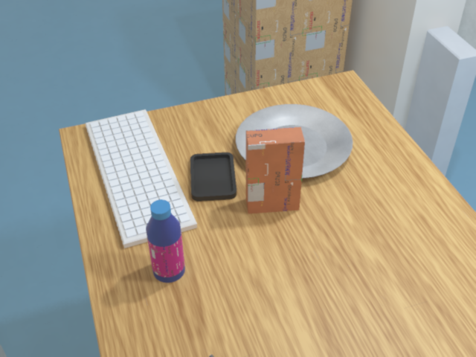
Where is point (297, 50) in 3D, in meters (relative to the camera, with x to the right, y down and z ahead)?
(0.215, -0.465, 2.202)

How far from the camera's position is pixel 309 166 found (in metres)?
1.17

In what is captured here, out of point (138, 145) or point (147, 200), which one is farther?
point (138, 145)

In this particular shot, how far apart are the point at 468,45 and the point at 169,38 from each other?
186.7cm

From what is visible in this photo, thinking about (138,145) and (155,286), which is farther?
(138,145)

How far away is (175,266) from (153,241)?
0.07 m

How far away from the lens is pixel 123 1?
11.983ft

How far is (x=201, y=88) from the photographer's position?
296.8 cm

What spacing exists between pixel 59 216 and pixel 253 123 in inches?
52.56

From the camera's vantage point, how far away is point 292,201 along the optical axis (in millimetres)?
1072

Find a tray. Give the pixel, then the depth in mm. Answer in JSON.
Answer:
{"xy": [213, 176], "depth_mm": 1154}

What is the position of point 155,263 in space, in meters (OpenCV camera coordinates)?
(-0.129, 0.134, 0.949)

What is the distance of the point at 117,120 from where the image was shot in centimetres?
126.9

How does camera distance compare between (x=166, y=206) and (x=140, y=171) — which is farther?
(x=140, y=171)

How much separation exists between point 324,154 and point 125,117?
0.42 m

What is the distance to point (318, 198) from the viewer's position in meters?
1.11

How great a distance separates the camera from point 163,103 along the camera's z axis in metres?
2.88

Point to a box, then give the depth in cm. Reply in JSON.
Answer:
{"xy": [274, 169], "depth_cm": 101.7}

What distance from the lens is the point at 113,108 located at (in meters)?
2.85
